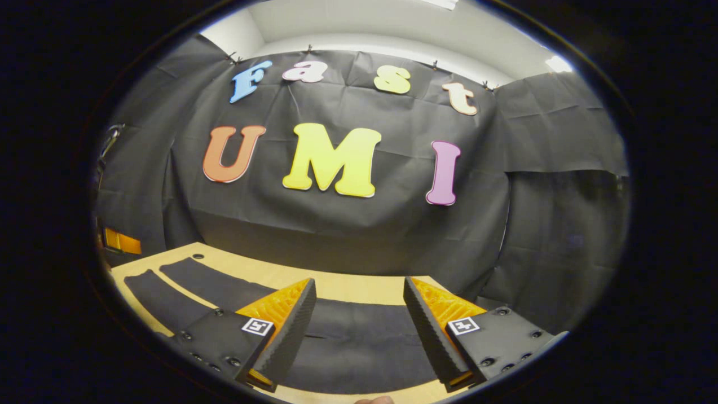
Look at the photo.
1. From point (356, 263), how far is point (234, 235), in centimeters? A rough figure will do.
Close to 56 cm.
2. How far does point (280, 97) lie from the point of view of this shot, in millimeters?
Close to 676 mm.
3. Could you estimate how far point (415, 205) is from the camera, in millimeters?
Depth: 747 mm.
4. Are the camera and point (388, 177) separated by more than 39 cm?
Yes
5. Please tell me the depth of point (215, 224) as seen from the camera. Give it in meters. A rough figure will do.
Maybe 0.59 m.
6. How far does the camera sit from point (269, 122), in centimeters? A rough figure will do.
Looks like 67 cm.
